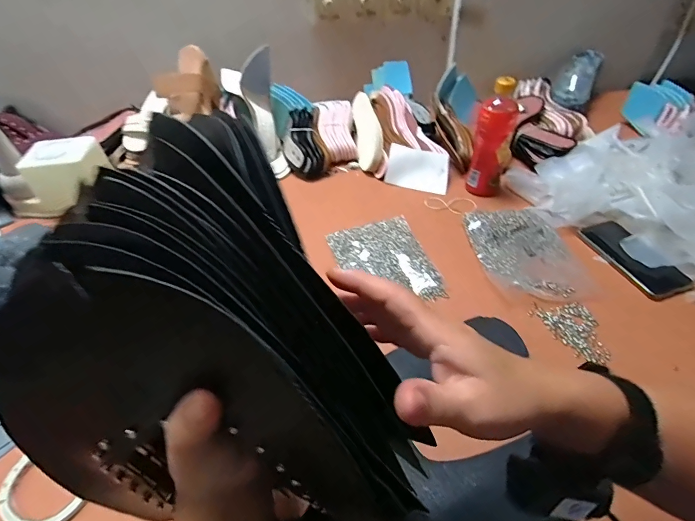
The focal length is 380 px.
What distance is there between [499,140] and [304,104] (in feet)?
1.427

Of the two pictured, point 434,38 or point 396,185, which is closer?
point 396,185

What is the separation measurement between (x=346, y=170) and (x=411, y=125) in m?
0.171

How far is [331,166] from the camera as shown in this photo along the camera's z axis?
0.826 meters

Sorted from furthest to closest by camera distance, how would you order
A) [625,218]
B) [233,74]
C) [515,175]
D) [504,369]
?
[233,74]
[515,175]
[625,218]
[504,369]

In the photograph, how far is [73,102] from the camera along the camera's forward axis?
1001 mm

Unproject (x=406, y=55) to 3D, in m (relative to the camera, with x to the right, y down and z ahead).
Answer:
(0.150, -0.523, 0.974)

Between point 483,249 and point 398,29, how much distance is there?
2.066 ft

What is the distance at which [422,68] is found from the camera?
99.5 cm

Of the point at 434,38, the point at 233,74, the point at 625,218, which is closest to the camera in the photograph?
the point at 625,218

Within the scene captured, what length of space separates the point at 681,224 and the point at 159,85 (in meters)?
0.936

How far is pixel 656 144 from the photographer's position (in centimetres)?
61.6

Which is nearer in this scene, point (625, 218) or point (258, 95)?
point (625, 218)

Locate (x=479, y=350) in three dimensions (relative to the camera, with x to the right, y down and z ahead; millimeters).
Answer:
(70, 48, 202)

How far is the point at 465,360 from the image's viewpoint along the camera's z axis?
0.197 meters

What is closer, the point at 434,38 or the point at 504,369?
the point at 504,369

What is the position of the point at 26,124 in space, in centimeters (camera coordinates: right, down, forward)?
(-72.7, -30.8, 86.5)

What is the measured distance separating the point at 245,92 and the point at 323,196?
0.910ft

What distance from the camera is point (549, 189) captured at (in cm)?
66.9

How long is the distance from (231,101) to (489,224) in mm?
601

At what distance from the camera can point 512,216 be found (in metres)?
0.640

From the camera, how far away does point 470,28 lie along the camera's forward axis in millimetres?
909

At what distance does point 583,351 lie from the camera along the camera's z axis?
476mm
